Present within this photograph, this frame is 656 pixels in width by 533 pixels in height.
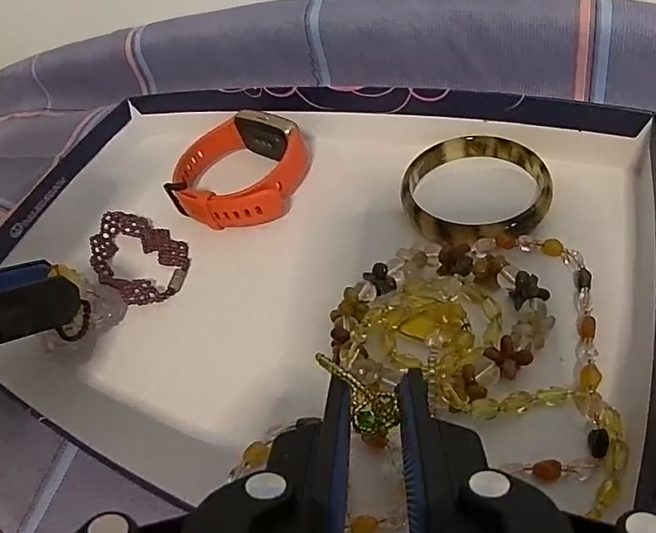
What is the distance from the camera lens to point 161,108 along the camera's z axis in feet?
0.953

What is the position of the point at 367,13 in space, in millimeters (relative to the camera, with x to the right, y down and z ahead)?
(21, -152, 279)

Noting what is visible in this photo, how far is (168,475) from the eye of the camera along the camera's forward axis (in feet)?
0.506

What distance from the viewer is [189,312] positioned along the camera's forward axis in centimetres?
19.9

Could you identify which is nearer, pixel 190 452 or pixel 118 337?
pixel 190 452

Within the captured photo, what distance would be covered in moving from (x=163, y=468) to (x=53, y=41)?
46.4cm

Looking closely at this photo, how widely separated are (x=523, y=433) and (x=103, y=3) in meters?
0.447

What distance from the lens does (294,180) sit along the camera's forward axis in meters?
0.223

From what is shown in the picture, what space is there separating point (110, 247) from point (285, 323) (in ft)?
0.367

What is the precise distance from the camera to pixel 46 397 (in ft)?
0.620

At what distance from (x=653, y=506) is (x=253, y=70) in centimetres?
33.4

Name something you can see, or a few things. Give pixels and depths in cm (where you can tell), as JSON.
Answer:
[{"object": "tortoiseshell bangle", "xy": [477, 197]}, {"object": "amber bead necklace", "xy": [452, 338]}, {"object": "purple beaded bracelet", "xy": [137, 259]}, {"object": "white-lined box lid tray", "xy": [643, 222], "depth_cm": 16.2}, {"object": "orange watch", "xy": [237, 181]}]

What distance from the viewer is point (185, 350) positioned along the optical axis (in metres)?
0.187

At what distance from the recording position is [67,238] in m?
0.250

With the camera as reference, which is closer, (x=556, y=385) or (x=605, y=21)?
(x=556, y=385)

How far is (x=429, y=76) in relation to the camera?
11.08 inches

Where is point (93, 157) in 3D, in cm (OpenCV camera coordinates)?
(-14.5, -6.6, 28.3)

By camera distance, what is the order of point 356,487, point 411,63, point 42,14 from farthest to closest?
point 42,14 → point 411,63 → point 356,487
